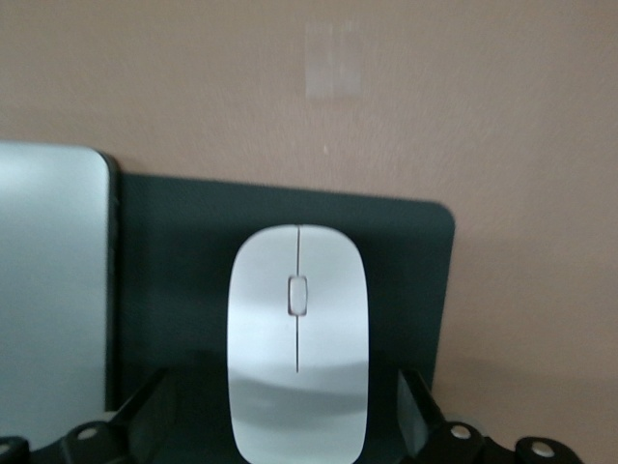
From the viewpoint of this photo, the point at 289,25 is 155 millimeters away.
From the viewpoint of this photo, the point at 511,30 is 154 millimeters away.
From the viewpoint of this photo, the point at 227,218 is 164 millimeters away.
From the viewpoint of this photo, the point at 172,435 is 176 millimeters away.
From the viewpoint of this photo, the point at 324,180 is 163 millimeters away.
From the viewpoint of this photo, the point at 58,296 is 160 millimeters away.
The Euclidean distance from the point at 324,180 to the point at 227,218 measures 46 millimeters.
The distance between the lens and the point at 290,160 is 162 millimeters.
